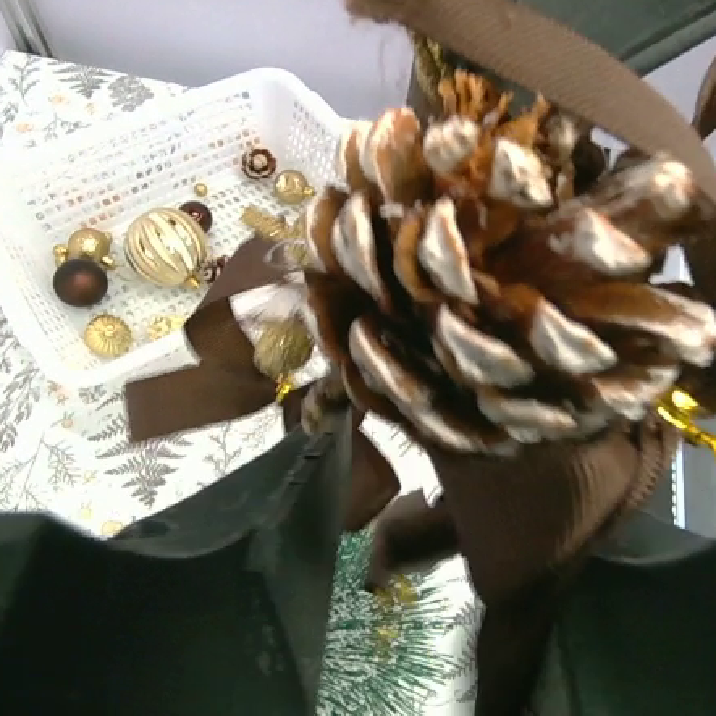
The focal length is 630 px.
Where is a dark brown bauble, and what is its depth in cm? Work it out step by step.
Location: (81, 280)
Edge pixels: (80, 259), (80, 306)
Size in the image = 306 - 259 = 47 px
Physical size ≈ 4.5 cm
Depth = focal length · physical size / size in the image = 630 · 4.5 / 47 = 60.3 cm
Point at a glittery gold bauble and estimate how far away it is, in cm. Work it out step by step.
Location: (167, 251)
Edge pixels: (124, 245), (205, 249)
Size in the image = √((205 - 124)² + (249 - 245)²) = 81 px
Physical size ≈ 7.3 cm
Depth = focal length · physical size / size in the image = 630 · 7.3 / 81 = 56.8 cm
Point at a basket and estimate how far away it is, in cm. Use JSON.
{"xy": [105, 173], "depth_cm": 63.6}
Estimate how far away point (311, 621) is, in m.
0.103
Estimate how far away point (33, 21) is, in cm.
80.4
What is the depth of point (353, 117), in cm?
85.3
